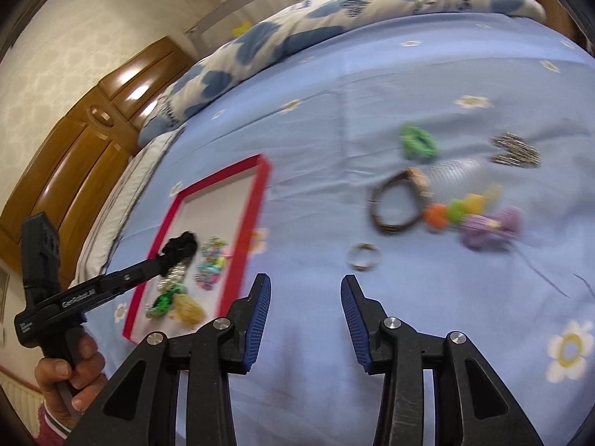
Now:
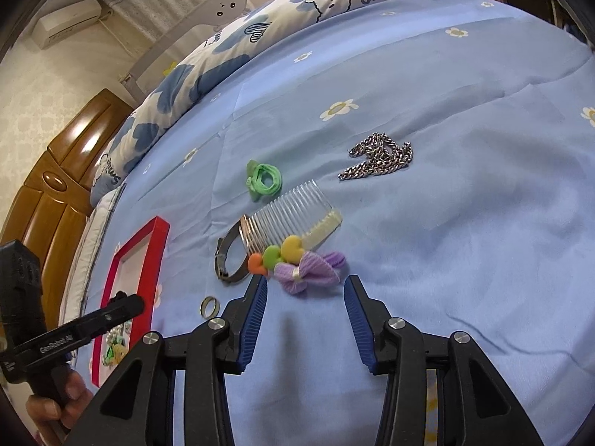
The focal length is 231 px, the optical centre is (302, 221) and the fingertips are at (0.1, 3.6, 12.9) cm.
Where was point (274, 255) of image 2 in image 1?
[457, 208]
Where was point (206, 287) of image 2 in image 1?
[354, 235]
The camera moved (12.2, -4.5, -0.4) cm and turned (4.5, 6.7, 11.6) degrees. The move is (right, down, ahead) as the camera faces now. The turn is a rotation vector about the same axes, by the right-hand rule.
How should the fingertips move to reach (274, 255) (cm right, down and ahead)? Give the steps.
Same point in image 1: (457, 208)
Lens distortion: too large to triangulate
Estimated depth ≈ 16.6 cm
Right of the camera = (x - centre x) · depth / focal length = (274 - 302) · 16.6 / 231 = -2.0 cm
Down from the camera = (y - centre y) · depth / focal length = (255 - 221) · 16.6 / 231 = 2.4 cm
From the fingertips = (right, down, depth) - fingertips = (-2.0, 2.4, 16.6) - (0.1, 3.6, 12.9) = (-2.1, -1.2, 3.7) cm
Would closing now pinch that exact spot? no
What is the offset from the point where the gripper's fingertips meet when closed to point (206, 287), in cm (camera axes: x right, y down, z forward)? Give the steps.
Same point in image 1: (354, 235)
Lens distortion: too large to triangulate
Estimated depth ≈ 21.0 cm
Right of the camera ≈ -9.5 cm
Down from the camera ≈ 6.6 cm
From the fingertips = (right, down, depth) - fingertips = (-9.5, 6.6, 21.0) - (0.1, 3.6, 12.9) = (-9.6, 3.0, 8.1) cm
Would closing now pinch that exact spot? no
